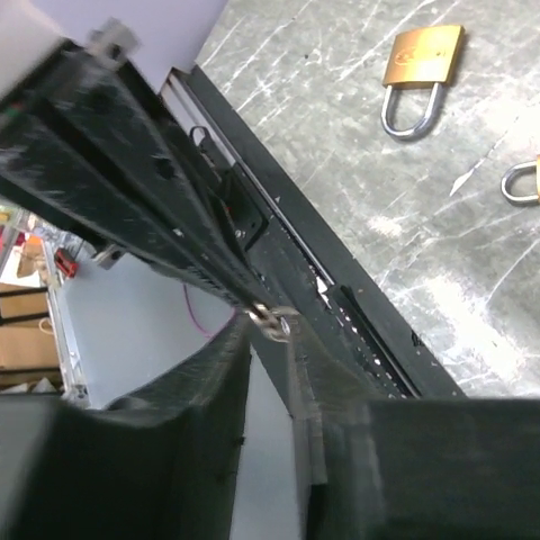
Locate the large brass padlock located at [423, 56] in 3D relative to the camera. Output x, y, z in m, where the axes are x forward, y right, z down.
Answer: (0.398, 0.126, -0.191)
